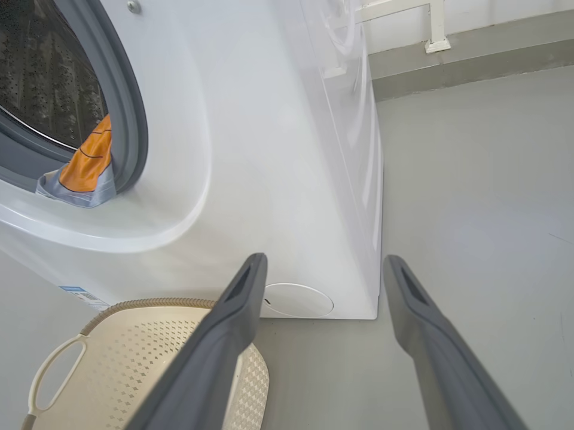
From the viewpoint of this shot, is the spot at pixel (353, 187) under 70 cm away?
yes
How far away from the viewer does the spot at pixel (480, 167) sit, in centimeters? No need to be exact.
54 cm
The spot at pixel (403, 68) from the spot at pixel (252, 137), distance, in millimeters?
727 mm
